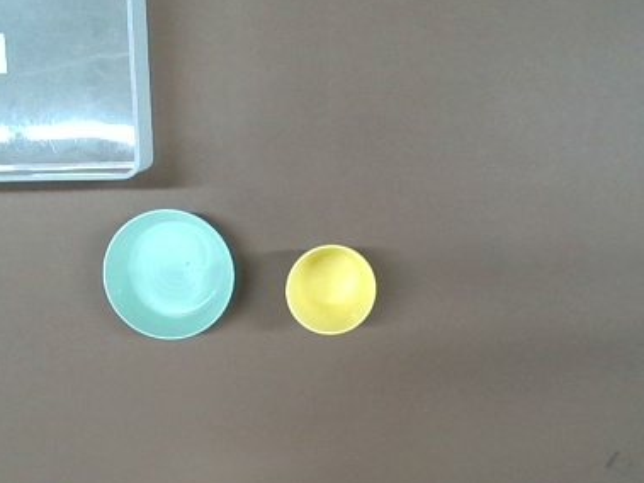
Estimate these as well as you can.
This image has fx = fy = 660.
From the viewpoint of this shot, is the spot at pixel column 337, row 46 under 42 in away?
yes
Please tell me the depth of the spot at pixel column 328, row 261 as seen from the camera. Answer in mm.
621 mm
